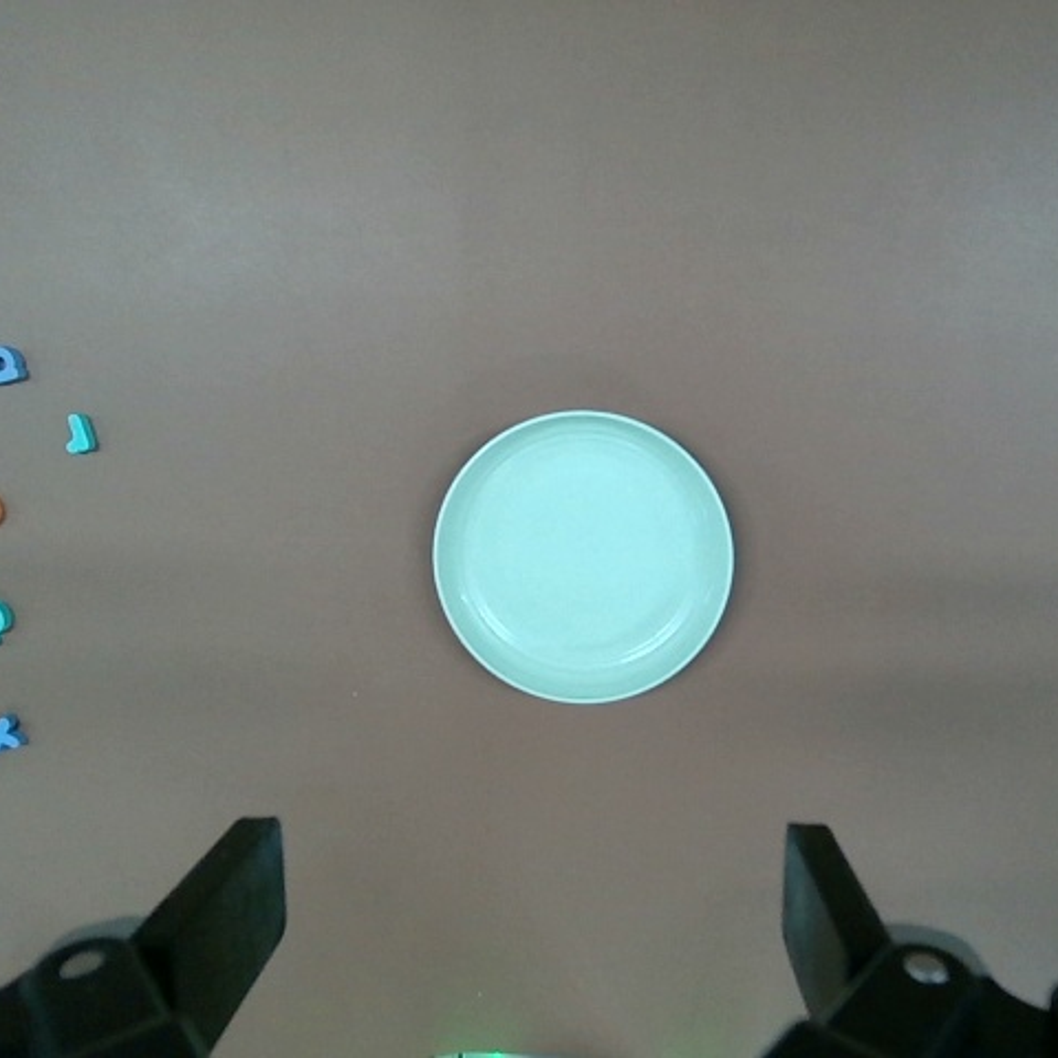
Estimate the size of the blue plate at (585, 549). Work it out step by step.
Actual size ~ 19.7 cm
Opposite edges: (435, 556), (732, 556)
Size in pixels = 732 - 435 = 297 px
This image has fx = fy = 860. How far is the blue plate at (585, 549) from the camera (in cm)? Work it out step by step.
Depth = focal length * actual size / size in pixels = 860 * 19.7 / 297 = 57.0 cm
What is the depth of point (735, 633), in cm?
59.6
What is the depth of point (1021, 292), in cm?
54.5
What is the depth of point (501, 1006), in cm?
66.1
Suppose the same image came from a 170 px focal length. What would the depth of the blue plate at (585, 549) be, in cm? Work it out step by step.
Depth = focal length * actual size / size in pixels = 170 * 19.7 / 297 = 11.3 cm
